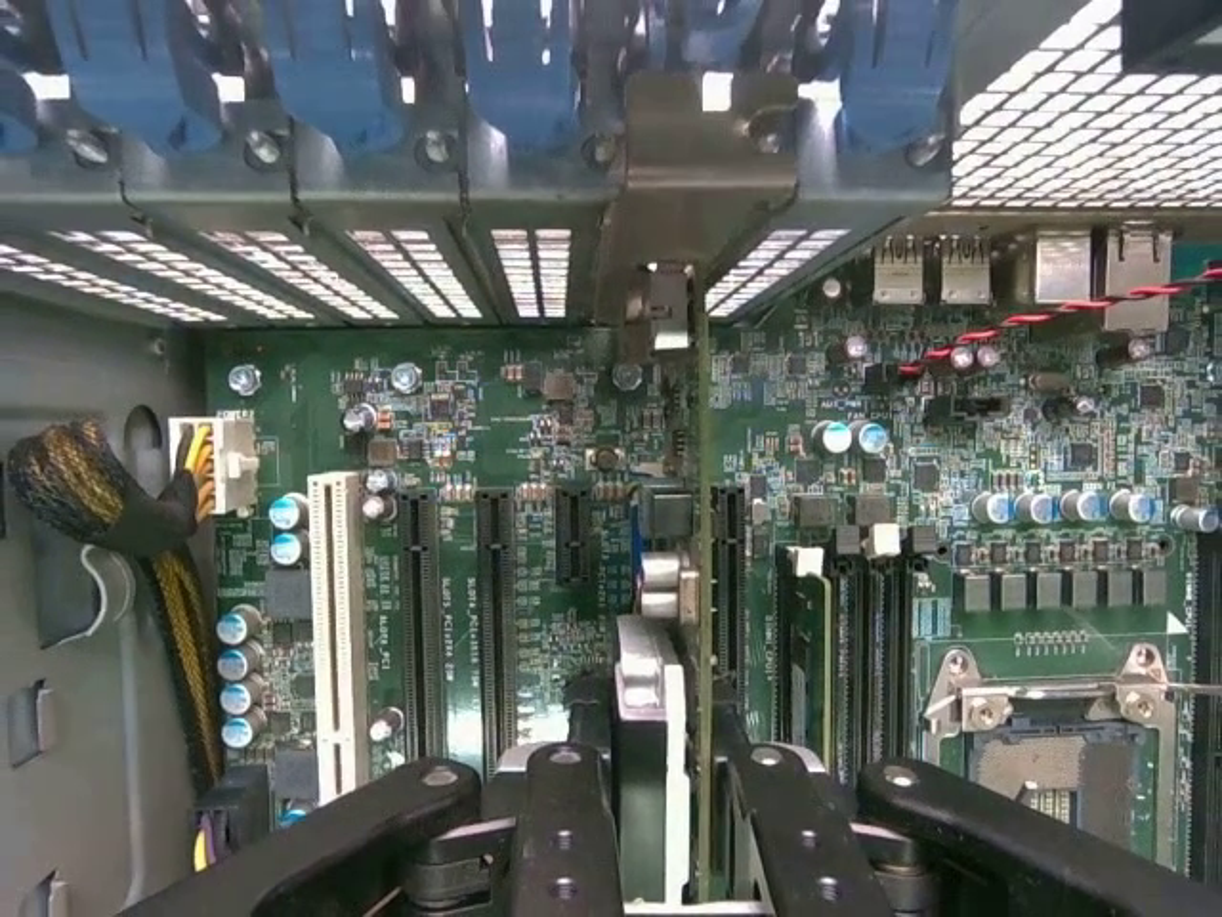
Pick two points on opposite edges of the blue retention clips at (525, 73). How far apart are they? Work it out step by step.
True span ≈ 1.1 cm
Edges: (468, 78), (573, 70)
Span in the image = √((573 - 468)² + (78 - 70)²) = 105 px
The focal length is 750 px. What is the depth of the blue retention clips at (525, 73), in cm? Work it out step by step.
Depth = focal length × true span / span in the image = 750 × 1.1 / 105 = 7.9 cm
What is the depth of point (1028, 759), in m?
0.213
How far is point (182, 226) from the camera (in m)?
0.101
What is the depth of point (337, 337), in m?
0.198
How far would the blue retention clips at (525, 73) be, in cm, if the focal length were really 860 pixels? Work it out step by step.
Depth = focal length × true span / span in the image = 860 × 1.1 / 105 = 9.0 cm
